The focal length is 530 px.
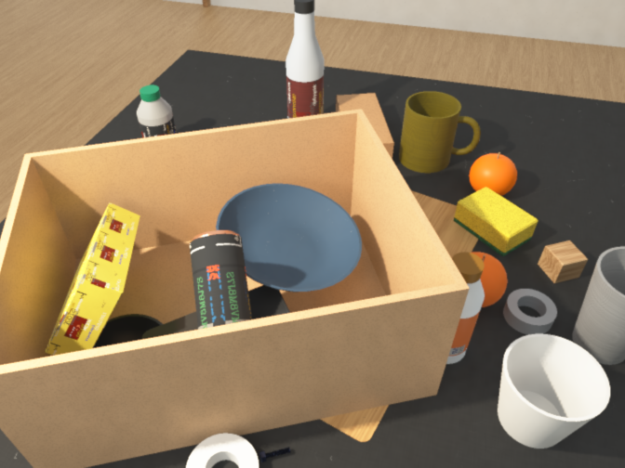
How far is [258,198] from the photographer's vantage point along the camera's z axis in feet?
2.132

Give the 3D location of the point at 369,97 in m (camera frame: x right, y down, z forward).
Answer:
(0.099, -0.237, 0.925)

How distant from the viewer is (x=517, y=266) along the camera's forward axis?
0.697m

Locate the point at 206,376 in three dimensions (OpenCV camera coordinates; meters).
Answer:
(-0.090, 0.121, 0.445)

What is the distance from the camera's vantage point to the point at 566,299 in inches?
25.88

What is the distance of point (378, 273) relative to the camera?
0.675 metres

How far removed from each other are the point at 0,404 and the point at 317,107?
627 millimetres

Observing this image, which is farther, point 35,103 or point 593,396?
point 35,103

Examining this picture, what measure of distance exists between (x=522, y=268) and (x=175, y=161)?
1.509 ft

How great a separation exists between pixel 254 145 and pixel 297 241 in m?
0.130

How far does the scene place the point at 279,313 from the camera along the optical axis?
53.8cm

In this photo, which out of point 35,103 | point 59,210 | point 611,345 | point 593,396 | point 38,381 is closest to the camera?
point 38,381

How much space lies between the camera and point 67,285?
644mm

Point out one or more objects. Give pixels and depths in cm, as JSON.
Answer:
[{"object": "cup", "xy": [550, 388], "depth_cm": 54.8}, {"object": "bowl", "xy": [292, 237], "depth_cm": 64.1}, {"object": "sponge", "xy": [495, 221], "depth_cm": 70.4}]

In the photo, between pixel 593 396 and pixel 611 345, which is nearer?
pixel 593 396

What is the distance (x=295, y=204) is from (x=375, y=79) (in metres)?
0.515

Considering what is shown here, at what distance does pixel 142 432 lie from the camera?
1.580 feet

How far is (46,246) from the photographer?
1.930ft
